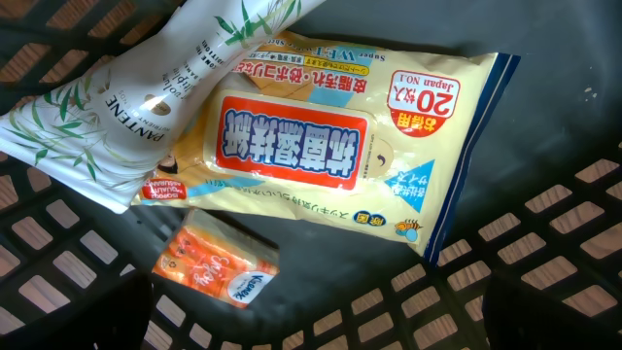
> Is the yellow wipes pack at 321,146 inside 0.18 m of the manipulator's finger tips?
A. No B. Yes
B. Yes
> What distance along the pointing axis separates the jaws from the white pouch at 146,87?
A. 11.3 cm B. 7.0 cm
B. 7.0 cm
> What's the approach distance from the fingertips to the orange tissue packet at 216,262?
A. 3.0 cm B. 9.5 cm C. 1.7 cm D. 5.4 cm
B. 9.5 cm
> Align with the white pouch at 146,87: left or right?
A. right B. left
B. left
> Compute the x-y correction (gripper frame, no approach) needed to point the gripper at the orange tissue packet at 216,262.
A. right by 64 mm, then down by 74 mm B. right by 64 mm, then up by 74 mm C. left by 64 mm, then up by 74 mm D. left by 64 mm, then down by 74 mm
D. left by 64 mm, then down by 74 mm
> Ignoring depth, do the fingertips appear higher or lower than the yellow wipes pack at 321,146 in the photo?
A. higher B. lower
B. lower
